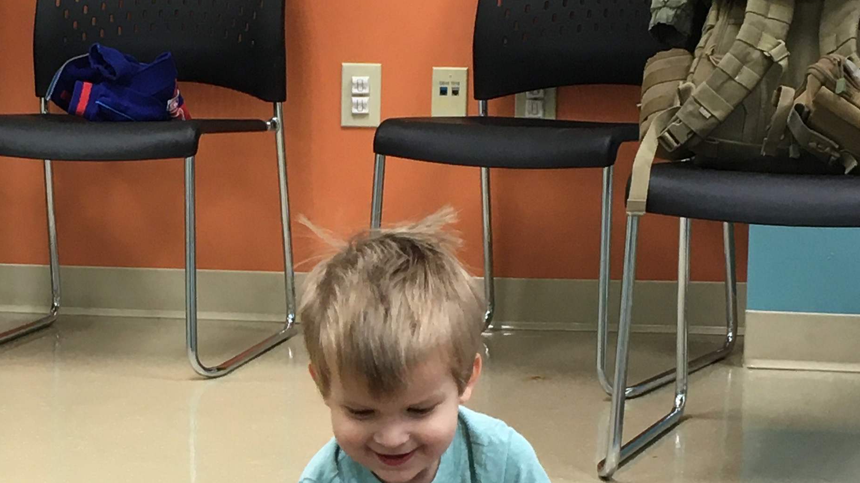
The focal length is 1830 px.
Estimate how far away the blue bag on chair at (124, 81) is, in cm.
370.1
